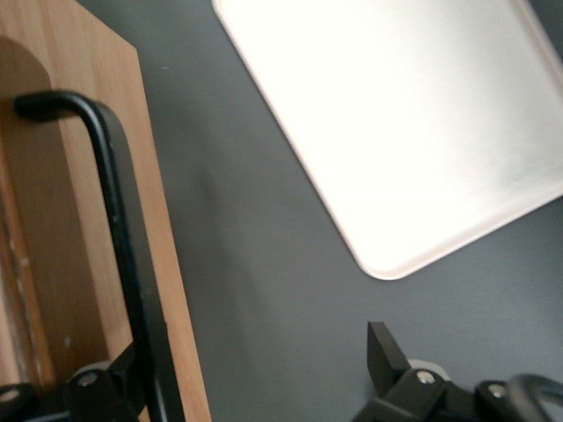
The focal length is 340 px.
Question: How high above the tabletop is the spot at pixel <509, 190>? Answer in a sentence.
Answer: The spot at pixel <509, 190> is 0 mm above the tabletop.

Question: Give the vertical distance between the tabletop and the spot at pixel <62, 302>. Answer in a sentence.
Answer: The spot at pixel <62, 302> is 268 mm above the tabletop.

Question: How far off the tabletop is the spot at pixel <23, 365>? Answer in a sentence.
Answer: The spot at pixel <23, 365> is 288 mm above the tabletop.

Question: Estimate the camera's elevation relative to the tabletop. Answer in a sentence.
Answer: The camera is 378 mm above the tabletop.

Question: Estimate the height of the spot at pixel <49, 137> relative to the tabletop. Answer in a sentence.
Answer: The spot at pixel <49, 137> is 254 mm above the tabletop.

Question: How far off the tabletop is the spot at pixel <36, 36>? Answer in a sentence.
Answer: Measured up from the tabletop, the spot at pixel <36, 36> is at 246 mm.

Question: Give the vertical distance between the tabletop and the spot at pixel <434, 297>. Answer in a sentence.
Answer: The spot at pixel <434, 297> is 0 mm above the tabletop.

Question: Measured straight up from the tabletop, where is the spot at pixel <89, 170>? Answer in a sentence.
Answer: Relative to the tabletop, the height of the spot at pixel <89, 170> is 231 mm.

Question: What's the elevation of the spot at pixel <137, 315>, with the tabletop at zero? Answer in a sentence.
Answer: The spot at pixel <137, 315> is 276 mm above the tabletop.

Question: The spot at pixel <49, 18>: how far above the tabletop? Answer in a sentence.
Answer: Measured up from the tabletop, the spot at pixel <49, 18> is at 234 mm.

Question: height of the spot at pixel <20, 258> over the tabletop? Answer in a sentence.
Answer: Relative to the tabletop, the height of the spot at pixel <20, 258> is 280 mm.

